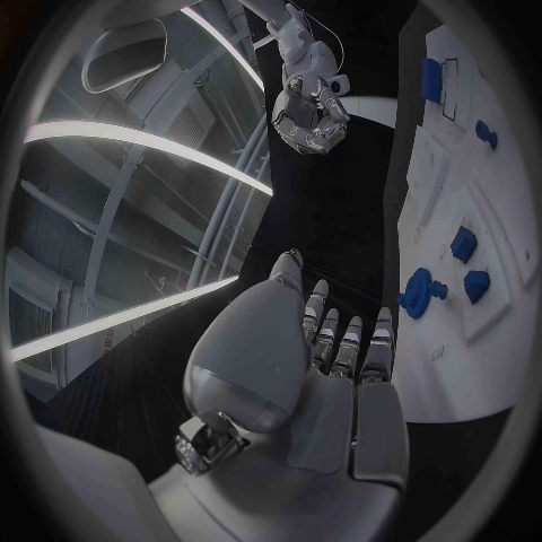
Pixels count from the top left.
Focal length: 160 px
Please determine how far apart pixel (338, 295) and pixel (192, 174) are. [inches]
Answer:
89.7 in
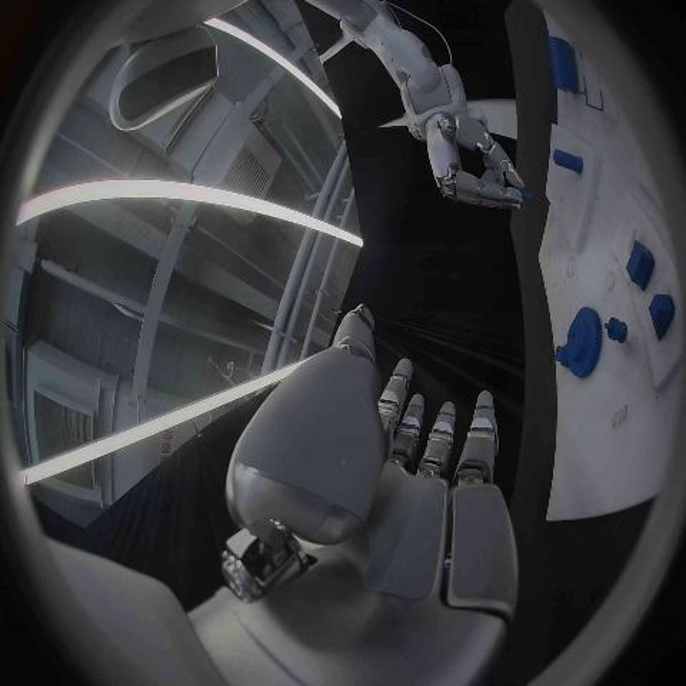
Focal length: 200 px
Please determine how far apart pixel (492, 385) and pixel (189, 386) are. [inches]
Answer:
108.4 in
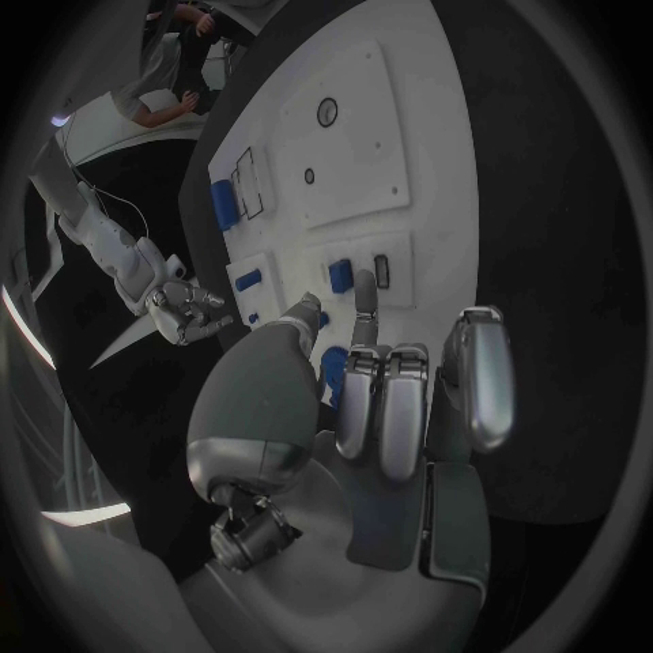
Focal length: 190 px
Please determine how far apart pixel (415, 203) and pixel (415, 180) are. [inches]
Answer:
0.5 in
